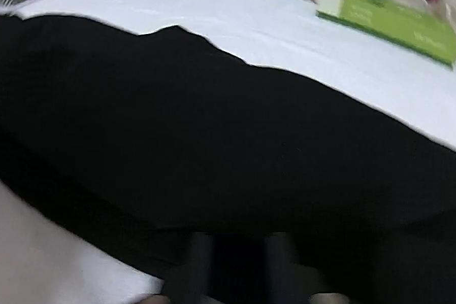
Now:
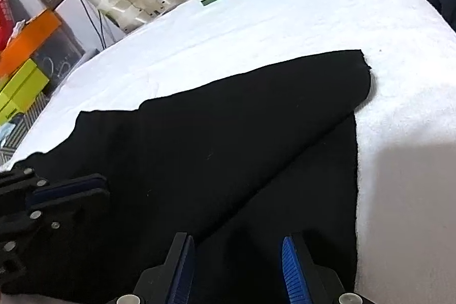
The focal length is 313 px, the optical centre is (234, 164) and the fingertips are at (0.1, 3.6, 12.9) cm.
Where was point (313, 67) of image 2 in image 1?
[448, 160]
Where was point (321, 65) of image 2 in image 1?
out of view
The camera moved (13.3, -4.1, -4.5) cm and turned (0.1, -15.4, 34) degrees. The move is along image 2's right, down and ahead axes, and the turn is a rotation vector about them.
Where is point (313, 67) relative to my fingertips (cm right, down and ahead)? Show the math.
In image 1: (448, 160)
Lens distortion: too large to triangulate
Depth by eye ≈ 19.2 cm
Right of the camera ≈ 5.1 cm
Down from the camera ≈ -6.3 cm
From the fingertips = (right, down, depth) - fingertips = (5.1, -6.3, 19.2) - (0.1, 3.6, 12.9) = (5.0, -9.9, 6.3) cm
Would the fingertips close on that exact spot? no
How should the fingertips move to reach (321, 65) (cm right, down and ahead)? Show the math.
In image 1: out of view, so can't triangulate
Depth by eye ≈ 18.9 cm
Right of the camera ≈ 5.6 cm
Down from the camera ≈ -6.4 cm
From the fingertips = (right, down, depth) - fingertips = (5.6, -6.4, 18.9) - (0.1, 3.6, 12.9) = (5.5, -10.0, 6.0) cm
Would the fingertips close on that exact spot? no
